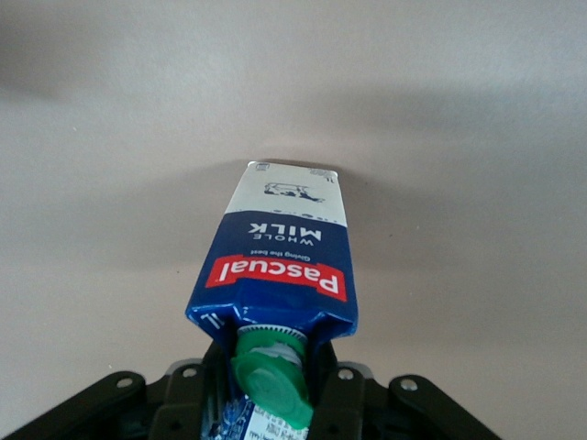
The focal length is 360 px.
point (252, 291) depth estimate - 13 cm
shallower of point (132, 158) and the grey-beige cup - Not in frame
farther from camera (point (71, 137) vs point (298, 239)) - Point (71, 137)
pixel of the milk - (280, 261)
